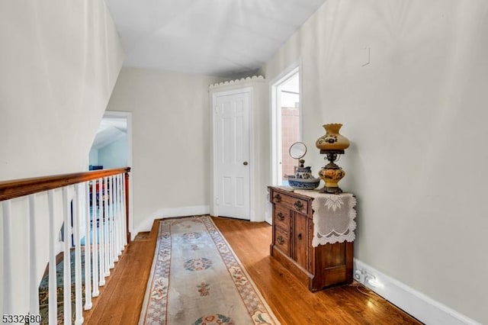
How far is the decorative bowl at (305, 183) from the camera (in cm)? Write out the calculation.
Endpoints: (288, 182), (319, 183)
Physical size ≈ 28.2 cm
Apparent size = √((319 - 288)² + (183 - 182)²) = 31 px
Focal length ≈ 230 px
Depth = focal length × physical size / apparent size = 230 × 28.2 / 31 = 209.2 cm
